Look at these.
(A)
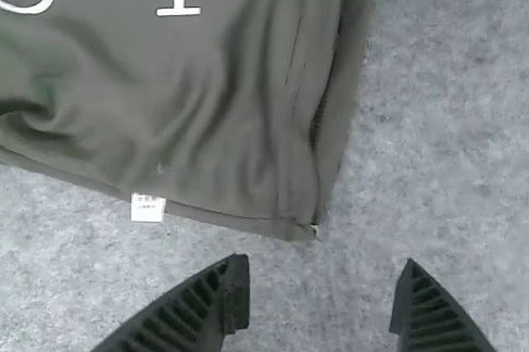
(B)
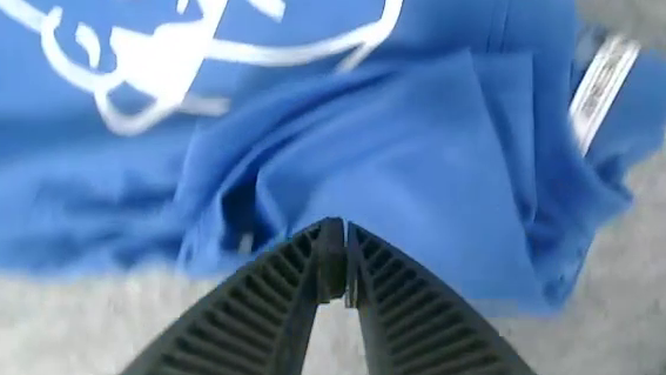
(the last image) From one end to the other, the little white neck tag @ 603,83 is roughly 3.5 centimeters.
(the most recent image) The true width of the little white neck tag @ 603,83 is 1.3 centimeters.
